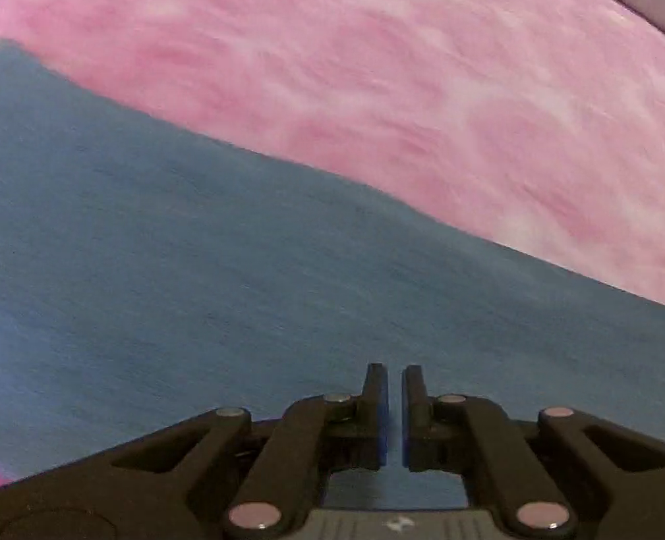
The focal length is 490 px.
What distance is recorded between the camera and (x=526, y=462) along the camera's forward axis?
0.071 m

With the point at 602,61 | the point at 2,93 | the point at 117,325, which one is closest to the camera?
the point at 117,325

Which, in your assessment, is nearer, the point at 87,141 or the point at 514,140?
the point at 87,141

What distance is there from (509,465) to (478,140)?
0.867ft

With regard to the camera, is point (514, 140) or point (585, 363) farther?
point (514, 140)

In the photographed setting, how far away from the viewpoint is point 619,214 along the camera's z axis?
306mm

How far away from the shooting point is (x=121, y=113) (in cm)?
22.1

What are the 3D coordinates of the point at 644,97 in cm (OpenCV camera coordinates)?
(33.5, -19.1, 43.1)

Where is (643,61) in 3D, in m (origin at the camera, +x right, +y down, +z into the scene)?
(0.380, -0.263, 0.480)

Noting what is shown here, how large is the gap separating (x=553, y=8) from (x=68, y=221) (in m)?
0.541

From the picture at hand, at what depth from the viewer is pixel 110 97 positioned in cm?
23.2

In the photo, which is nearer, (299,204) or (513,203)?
(299,204)

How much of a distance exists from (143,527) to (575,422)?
77mm

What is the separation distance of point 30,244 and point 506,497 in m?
0.193

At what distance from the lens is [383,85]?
11.91 inches

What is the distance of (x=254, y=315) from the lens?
18.9 cm

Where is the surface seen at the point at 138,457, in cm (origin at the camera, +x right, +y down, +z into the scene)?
(-3.5, 3.3, 7.8)

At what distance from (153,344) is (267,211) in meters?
0.078

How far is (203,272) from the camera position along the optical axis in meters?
0.192

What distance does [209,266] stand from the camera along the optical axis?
0.194 meters

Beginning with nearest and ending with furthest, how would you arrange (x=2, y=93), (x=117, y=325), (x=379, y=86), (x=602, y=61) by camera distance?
(x=117, y=325) < (x=2, y=93) < (x=379, y=86) < (x=602, y=61)

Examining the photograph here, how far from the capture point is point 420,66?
0.328 metres

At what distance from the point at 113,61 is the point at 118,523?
26.4cm
